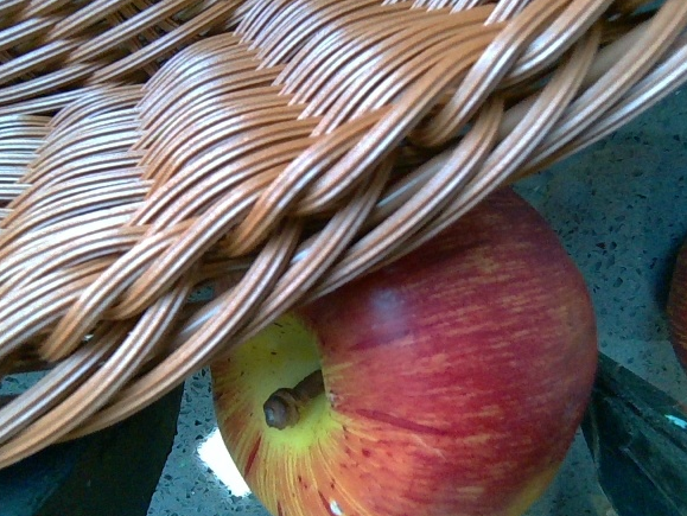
Out of point x=37, y=39 and point x=376, y=462, the one further from the camera is point x=37, y=39.
In camera coordinates, point x=559, y=295 has a depth of 69 mm.
In camera coordinates, point x=402, y=84 has a depth of 51 mm.
The picture puts point x=450, y=274 at a depth of 62 mm.
Point x=357, y=401 appears at a camera distance of 64 mm.
From the lens, point x=555, y=10 is about 48 mm away.
Point x=357, y=401 and point x=402, y=84 sit about 41 mm from each other.
